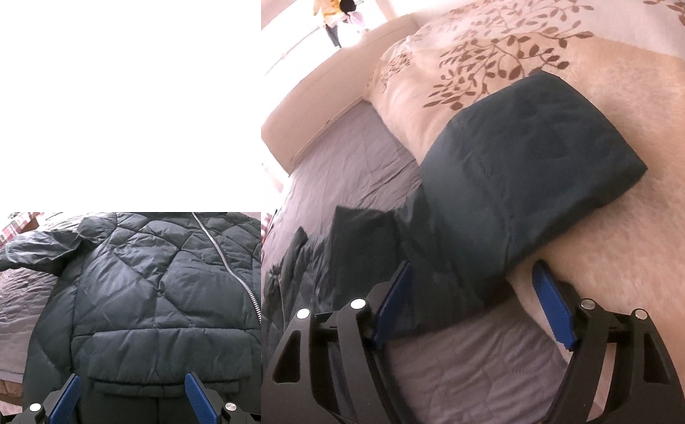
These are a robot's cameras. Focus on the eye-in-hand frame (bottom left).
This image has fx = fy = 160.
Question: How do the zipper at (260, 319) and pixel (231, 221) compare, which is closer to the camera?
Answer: The closer one is the zipper at (260, 319).

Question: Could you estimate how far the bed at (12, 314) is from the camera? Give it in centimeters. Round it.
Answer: Looks like 27 cm.

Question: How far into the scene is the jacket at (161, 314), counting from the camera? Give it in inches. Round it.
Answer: Roughly 6 in from the viewpoint.

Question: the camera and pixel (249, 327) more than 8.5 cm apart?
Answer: yes

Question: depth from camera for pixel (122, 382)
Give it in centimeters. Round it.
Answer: It's about 12 cm away.

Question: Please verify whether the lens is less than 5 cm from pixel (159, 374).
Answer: no

